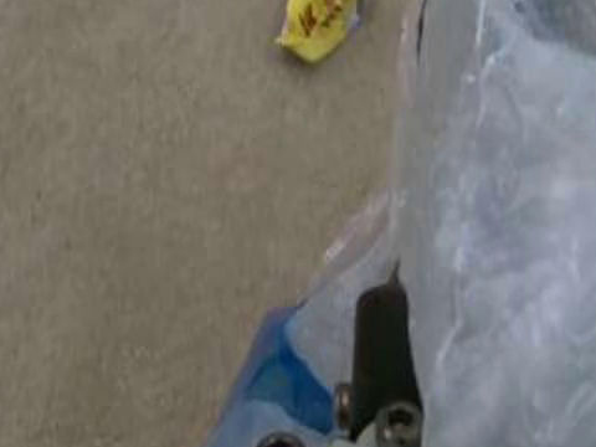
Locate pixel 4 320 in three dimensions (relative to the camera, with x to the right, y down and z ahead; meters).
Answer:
(-0.176, 0.045, 0.395)

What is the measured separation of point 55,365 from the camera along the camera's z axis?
0.39 m

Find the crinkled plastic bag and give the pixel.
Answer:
[561,239]

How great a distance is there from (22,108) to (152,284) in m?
0.13

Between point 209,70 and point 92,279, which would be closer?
point 92,279

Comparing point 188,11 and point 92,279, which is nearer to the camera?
point 92,279

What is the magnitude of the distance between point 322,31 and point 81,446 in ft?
0.91

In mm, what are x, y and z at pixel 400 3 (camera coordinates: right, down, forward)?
(88, -139, 517)

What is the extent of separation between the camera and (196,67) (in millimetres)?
470

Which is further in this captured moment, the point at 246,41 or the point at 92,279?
the point at 246,41

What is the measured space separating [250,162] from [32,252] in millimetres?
145

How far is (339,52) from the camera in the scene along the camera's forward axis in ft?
1.61

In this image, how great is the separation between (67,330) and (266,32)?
0.721 ft

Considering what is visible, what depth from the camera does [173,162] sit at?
44.2 cm

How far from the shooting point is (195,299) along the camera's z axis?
407 millimetres

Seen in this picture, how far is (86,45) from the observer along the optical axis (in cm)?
46.3

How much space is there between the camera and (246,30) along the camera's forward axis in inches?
19.18

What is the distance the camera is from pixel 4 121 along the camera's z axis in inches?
17.13

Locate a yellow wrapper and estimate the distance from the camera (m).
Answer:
(324, 3), 0.489 m
